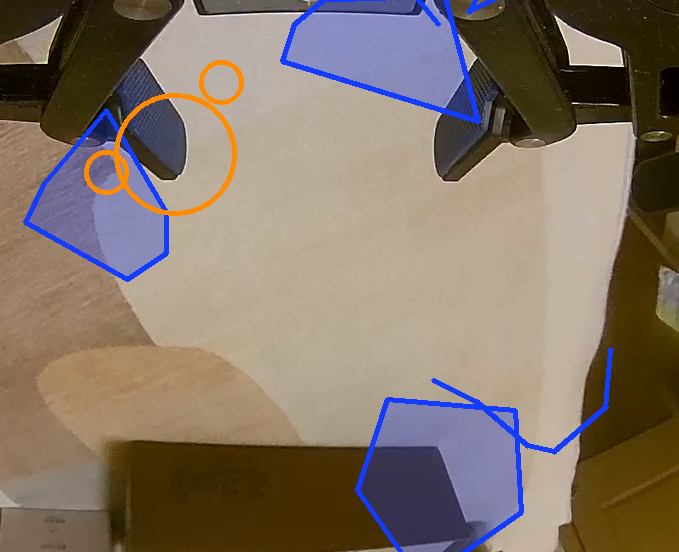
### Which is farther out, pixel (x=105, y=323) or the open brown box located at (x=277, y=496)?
open brown box located at (x=277, y=496)

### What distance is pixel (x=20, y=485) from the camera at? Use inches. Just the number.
19.9

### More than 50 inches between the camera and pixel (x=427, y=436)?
no

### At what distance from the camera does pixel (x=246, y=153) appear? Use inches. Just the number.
13.1

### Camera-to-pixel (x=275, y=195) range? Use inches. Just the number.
14.1

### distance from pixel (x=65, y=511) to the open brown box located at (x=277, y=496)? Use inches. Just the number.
10.5

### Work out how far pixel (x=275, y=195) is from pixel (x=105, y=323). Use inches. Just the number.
6.3

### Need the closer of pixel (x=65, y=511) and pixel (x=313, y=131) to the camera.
pixel (x=313, y=131)

